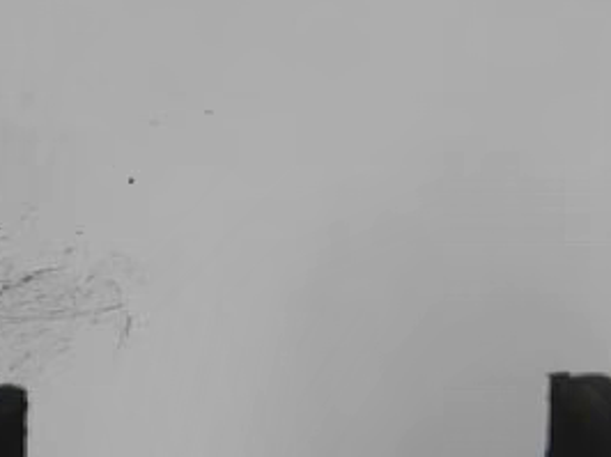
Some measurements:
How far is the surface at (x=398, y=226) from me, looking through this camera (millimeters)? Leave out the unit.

420

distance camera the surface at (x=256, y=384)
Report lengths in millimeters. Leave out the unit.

383

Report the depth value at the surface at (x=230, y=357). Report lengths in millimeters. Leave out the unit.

389

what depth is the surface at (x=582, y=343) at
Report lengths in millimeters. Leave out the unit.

391

